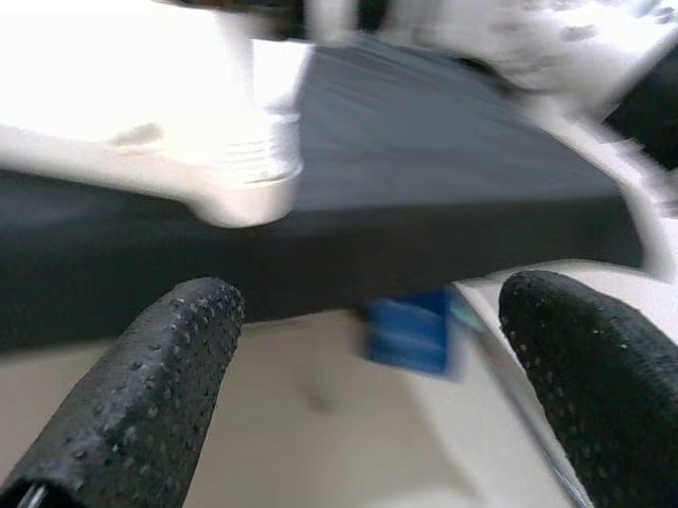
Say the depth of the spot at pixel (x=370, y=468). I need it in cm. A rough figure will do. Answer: 83cm
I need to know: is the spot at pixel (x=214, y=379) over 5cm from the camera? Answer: yes
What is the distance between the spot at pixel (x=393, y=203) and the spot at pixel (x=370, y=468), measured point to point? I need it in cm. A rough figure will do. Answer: 70cm
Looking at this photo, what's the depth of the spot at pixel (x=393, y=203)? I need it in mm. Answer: 284mm
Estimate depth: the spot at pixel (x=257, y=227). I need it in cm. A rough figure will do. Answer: 25cm
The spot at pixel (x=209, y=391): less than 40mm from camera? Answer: no
